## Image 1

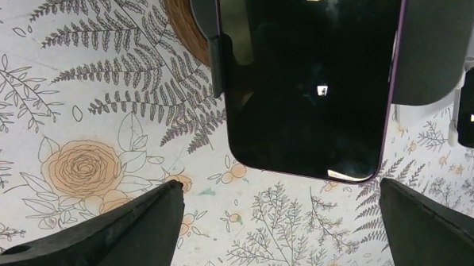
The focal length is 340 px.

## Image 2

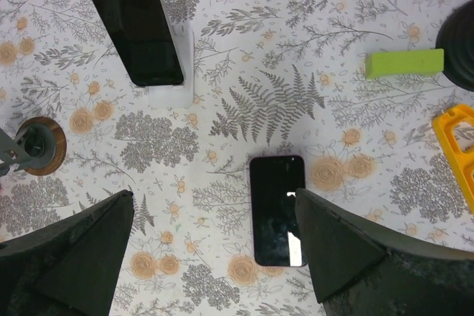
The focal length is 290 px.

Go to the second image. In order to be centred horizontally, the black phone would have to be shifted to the right.
